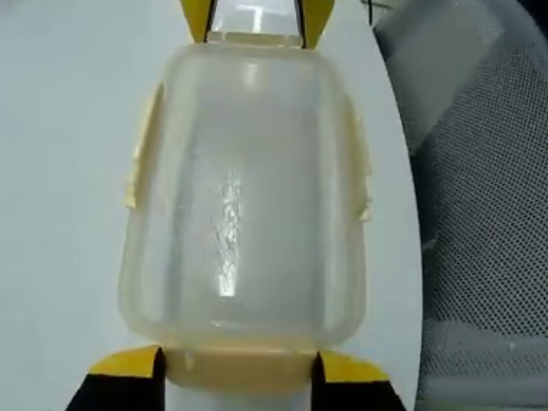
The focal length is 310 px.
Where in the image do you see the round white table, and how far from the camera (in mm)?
(2, 171), 217 mm

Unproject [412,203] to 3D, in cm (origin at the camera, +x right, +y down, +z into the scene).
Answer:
(12.5, -0.2, 25.5)

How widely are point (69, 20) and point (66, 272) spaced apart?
36.9cm

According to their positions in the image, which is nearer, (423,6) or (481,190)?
(481,190)

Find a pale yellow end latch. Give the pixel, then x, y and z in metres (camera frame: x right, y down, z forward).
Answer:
(239, 362), at (-0.012, 0.060, 0.105)

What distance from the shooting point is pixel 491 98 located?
0.23 metres

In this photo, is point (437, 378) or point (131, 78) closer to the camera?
point (437, 378)

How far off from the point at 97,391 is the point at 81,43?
1.290ft

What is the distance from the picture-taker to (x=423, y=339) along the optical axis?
224 millimetres

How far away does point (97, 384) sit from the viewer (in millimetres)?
69

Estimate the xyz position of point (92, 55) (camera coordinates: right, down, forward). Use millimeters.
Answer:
(-209, -181, 282)

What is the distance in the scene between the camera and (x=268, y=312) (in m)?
0.16

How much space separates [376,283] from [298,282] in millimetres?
86

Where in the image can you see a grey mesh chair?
(505, 184)

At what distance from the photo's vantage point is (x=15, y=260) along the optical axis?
0.19 m

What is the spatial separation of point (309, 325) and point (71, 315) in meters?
0.18

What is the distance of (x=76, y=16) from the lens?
31.3 centimetres

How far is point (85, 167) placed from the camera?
230 millimetres

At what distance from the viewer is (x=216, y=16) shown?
32.2cm

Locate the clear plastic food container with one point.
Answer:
[243, 200]

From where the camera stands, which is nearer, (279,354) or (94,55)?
(279,354)
